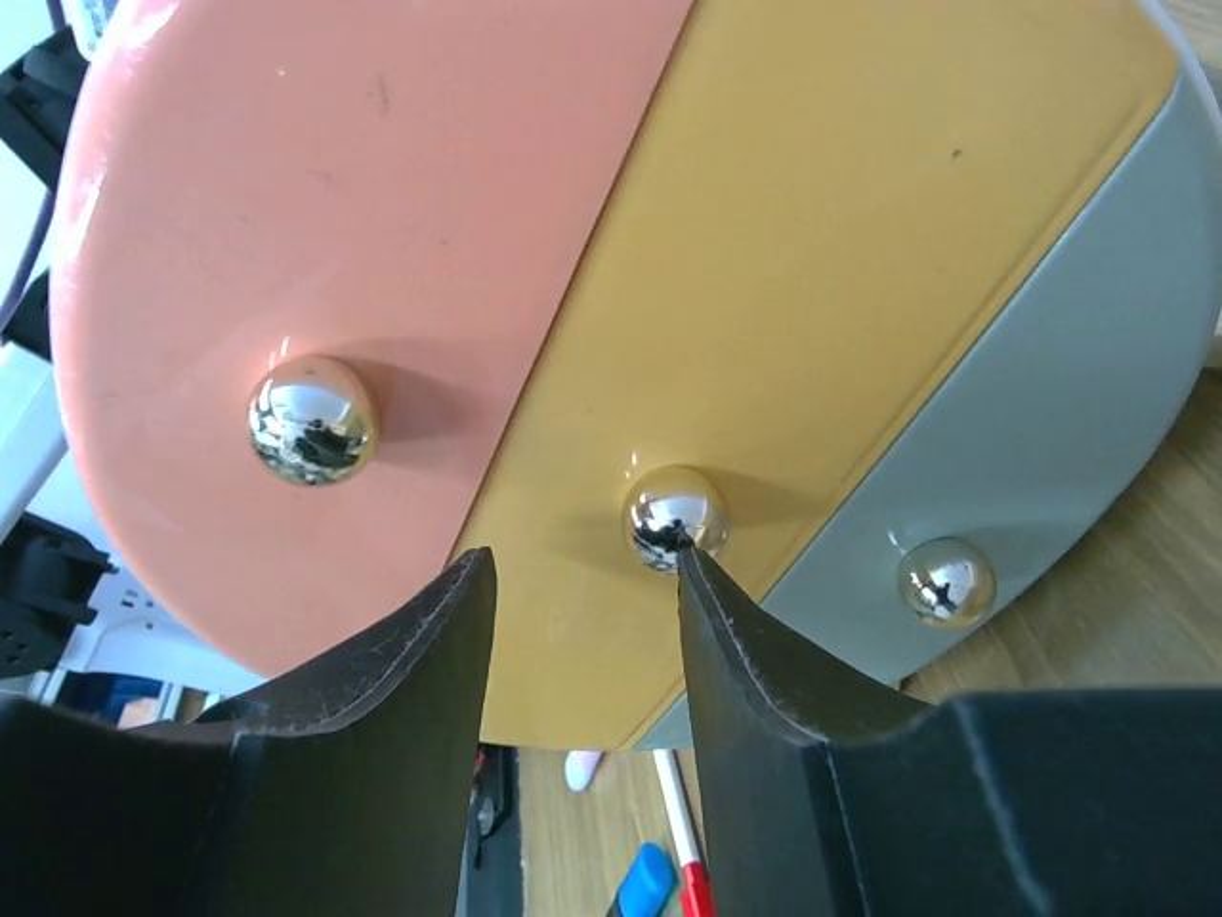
**Verify: width of the shiny round silver knob located at (948, 583) > 10mm? Yes or no?**
Yes

**What is the distance between the camera and the shiny round silver knob located at (948, 583) (millimeters)?**
The depth is 190mm.

